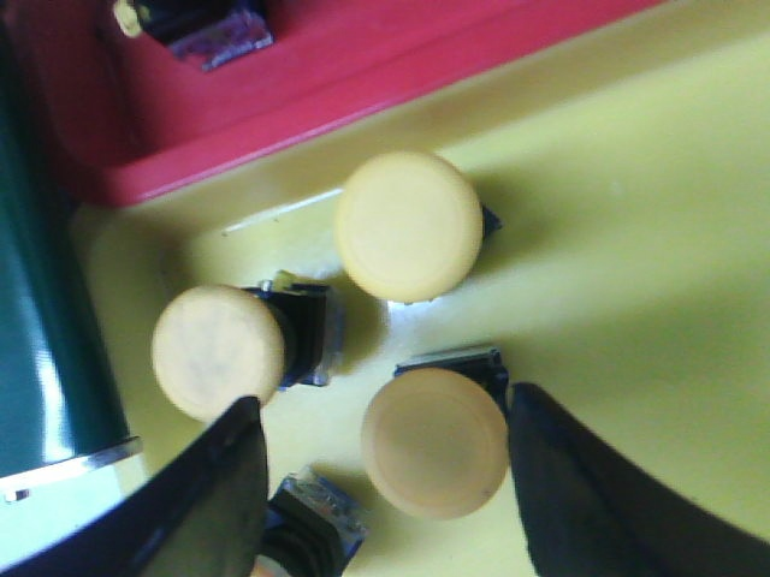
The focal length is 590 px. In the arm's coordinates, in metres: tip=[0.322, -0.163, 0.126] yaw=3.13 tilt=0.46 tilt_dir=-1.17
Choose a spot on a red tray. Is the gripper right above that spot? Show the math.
Red tray: at (137, 125)
Spot straight below the gripper: (424, 404)
Offset right in the image ~ -0.130 m
Offset up in the image ~ 0.106 m
Image right, in the arm's axes = (cos(yaw), sin(yaw)) = (cos(3.13), sin(3.13)) = (-1.000, 0.012)
Image up, in the arm's axes = (-sin(yaw), cos(yaw)) = (-0.012, -1.000)
Move = offset right * image right + offset up * image up = -0.130 * (-1.000, 0.012) + 0.106 * (-0.012, -1.000) = (0.129, -0.108) m
Goal = tip + move = (0.322, -0.163) + (0.129, -0.108) = (0.451, -0.271) m
Length of the move = sqrt(0.129**2 + (-0.108)**2) = 0.168 m
Lined up (within 0.02 m)? 0.168 >= 0.02, so no
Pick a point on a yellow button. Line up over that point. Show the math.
Yellow button: at (407, 221)
Spot straight below the gripper: (424, 404)
Offset right in the image ~ -0.003 m
Offset up in the image ~ 0.048 m
Image right, in the arm's axes = (cos(yaw), sin(yaw)) = (cos(3.13), sin(3.13)) = (-1.000, 0.012)
Image up, in the arm's axes = (-sin(yaw), cos(yaw)) = (-0.012, -1.000)
Move = offset right * image right + offset up * image up = -0.003 * (-1.000, 0.012) + 0.048 * (-0.012, -1.000) = (0.002, -0.048) m
Goal = tip + move = (0.322, -0.163) + (0.002, -0.048) = (0.324, -0.211) m
Length of the move = sqrt(0.002**2 + (-0.048)**2) = 0.048 m
Lined up already (within 0.02 m)? 0.048 >= 0.02, so no
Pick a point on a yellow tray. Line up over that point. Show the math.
Yellow tray: at (616, 149)
Spot straight below the gripper: (424, 404)
Offset right in the image ~ 0.062 m
Offset up in the image ~ 0.082 m
Image right, in the arm's axes = (cos(yaw), sin(yaw)) = (cos(3.13), sin(3.13)) = (-1.000, 0.012)
Image up, in the arm's axes = (-sin(yaw), cos(yaw)) = (-0.012, -1.000)
Move = offset right * image right + offset up * image up = 0.062 * (-1.000, 0.012) + 0.082 * (-0.012, -1.000) = (-0.063, -0.081) m
Goal = tip + move = (0.322, -0.163) + (-0.063, -0.081) = (0.259, -0.244) m
Length of the move = sqrt((-0.063)**2 + (-0.081)**2) = 0.103 m
Lined up already (within 0.02 m)? 0.103 >= 0.02, so no
